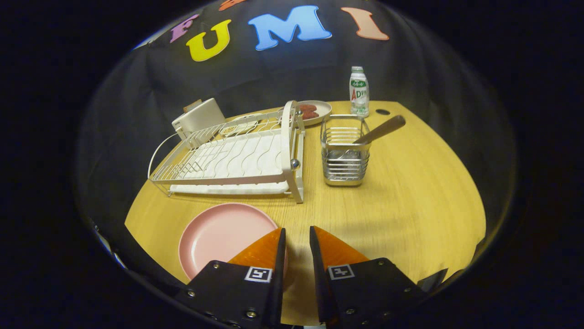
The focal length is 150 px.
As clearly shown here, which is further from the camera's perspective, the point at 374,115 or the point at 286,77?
the point at 286,77

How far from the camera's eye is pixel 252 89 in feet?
1.975

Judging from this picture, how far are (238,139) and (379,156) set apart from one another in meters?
0.404

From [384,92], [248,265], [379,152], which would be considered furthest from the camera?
[384,92]

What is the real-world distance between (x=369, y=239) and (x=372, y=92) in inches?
27.08

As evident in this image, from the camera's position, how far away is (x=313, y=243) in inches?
4.26

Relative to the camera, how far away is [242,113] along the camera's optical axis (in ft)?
2.323

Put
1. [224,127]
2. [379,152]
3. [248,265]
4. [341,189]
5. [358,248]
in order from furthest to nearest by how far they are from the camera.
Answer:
1. [224,127]
2. [379,152]
3. [341,189]
4. [358,248]
5. [248,265]

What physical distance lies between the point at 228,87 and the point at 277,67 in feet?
0.899

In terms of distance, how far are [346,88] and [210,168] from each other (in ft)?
2.131

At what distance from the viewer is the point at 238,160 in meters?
0.364

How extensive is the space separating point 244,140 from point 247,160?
0.112 meters

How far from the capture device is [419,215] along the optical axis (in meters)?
0.163

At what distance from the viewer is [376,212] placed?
19.5 centimetres

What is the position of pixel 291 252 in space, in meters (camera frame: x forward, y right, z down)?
(0.176, -0.007, 0.129)

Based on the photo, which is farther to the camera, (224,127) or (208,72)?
(208,72)

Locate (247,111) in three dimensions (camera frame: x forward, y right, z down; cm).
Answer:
(70.0, -26.0, -35.4)

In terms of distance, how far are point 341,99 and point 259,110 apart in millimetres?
407

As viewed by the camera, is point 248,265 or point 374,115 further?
point 374,115

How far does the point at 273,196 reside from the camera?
26.4cm

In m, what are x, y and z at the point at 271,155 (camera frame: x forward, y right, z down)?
(0.355, -0.060, -0.042)

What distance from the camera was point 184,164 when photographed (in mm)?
415

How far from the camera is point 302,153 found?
1.050 feet
